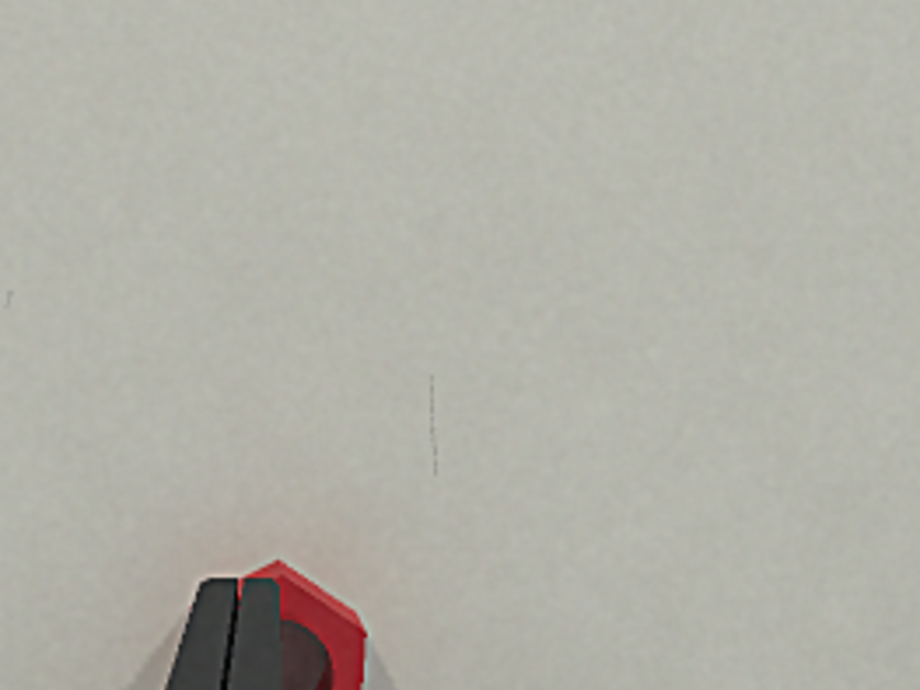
[request] side-to-side offset of point x=697, y=404 from fingertips
[reply] 55 millimeters to the right
[request] Tool frame: point x=407, y=460's up/down offset from the tool axis?
[reply] 1 millimeter up
[request] Please estimate how far point x=407, y=460 lies ahead of the gripper tips along its pointing axis.
[reply] 20 millimeters
[request] Point x=407, y=460 is to the right of the end effector, true?
[reply] yep
[request] What's the image-vertical offset of point x=697, y=404 from the gripper's line in the wrist camera?
[reply] 4 millimeters up
[request] Tell me how much farther the gripper must advance to line up with point x=697, y=404.
[reply] 27 millimeters
